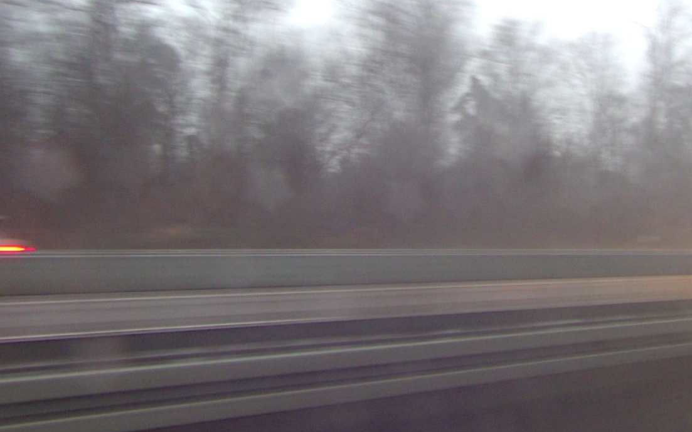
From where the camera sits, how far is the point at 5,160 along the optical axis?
927 centimetres

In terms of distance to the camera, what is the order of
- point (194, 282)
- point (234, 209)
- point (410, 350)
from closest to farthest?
point (194, 282) → point (410, 350) → point (234, 209)

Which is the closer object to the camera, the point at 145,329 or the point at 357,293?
the point at 145,329

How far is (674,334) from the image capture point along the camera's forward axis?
15.5ft

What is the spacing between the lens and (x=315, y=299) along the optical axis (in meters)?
3.69

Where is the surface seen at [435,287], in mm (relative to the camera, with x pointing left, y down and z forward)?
(-597, 458, 4051)

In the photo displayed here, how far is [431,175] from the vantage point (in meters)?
33.5

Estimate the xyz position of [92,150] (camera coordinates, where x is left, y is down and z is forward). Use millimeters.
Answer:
(3756, -938, 9569)

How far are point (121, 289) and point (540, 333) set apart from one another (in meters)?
2.71

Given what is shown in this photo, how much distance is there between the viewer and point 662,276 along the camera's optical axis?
516cm

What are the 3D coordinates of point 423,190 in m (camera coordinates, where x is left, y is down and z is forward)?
(-4.23, -1.31, 33.28)

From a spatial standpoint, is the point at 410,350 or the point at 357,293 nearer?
the point at 410,350

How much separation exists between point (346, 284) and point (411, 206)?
29750mm

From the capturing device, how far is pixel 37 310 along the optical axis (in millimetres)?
3080

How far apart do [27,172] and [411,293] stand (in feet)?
23.9

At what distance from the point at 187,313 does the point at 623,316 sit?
354 centimetres

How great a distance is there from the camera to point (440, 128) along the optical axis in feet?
108

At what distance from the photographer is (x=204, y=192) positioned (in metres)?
29.8

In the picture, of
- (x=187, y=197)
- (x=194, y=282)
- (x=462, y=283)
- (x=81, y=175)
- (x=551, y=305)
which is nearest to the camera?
(x=194, y=282)

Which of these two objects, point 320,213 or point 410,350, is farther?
point 320,213

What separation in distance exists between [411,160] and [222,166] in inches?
395

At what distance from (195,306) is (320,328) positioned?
1.13 metres

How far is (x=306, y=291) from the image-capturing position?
3.62m
